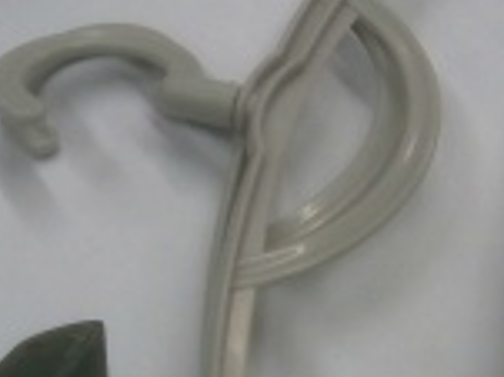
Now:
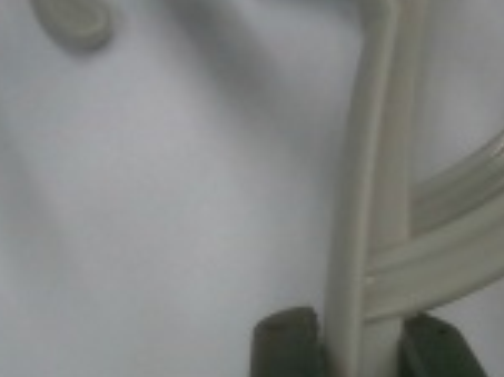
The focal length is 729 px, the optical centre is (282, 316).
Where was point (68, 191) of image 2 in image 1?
[24, 242]
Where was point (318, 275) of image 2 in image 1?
[206, 290]
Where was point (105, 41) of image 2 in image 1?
[54, 152]
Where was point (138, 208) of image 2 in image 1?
[77, 252]
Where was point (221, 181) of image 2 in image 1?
[137, 235]
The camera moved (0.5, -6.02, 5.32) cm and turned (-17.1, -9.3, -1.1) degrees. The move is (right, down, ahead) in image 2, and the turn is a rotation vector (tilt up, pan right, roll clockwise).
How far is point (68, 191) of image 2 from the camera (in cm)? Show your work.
Match in image 1: (24, 242)
Lens distortion: small
Without the rotation = (24, 242) rotated by (17.1, 9.3, 1.1) degrees = (141, 12)
Parallax in y = 12 - 191 = -179 px
Pixels from centre = 12 - 316 = -304 px
Depth = (focal length × move down - pixels from centre × move ahead) / parallax = (729 × (-6.02) - (-304) × 5.32) / (-179) = (-4388.58 - (-1617.28)) / (-179) = -2771.3 / (-179) = 15.5 cm
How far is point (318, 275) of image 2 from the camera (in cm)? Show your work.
Match in image 1: (206, 290)
Lens distortion: small
Without the rotation = (206, 290) rotated by (17.1, 9.3, 1.1) degrees = (327, 63)
Parallax in y = 63 - 275 = -212 px
Pixels from centre = 63 - 316 = -253 px
Depth = (focal length × move down - pixels from centre × move ahead) / parallax = (729 × (-6.02) - (-253) × 5.32) / (-212) = (-4388.58 - (-1345.96)) / (-212) = -3042.62 / (-212) = 14.4 cm
